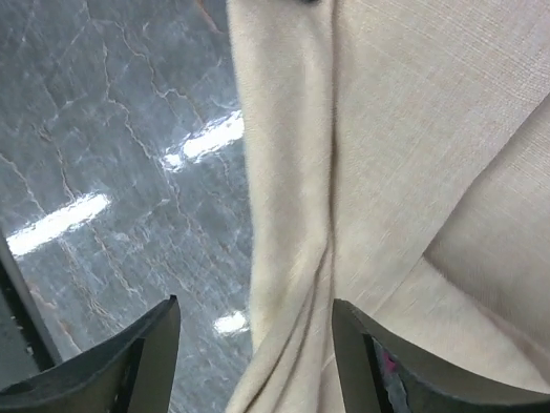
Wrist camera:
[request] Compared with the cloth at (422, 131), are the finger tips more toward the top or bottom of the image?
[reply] bottom
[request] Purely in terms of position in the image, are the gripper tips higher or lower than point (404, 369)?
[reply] higher
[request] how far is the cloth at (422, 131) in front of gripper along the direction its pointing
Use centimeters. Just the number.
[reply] 6.7
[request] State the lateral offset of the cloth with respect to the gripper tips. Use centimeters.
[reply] right: 7.0
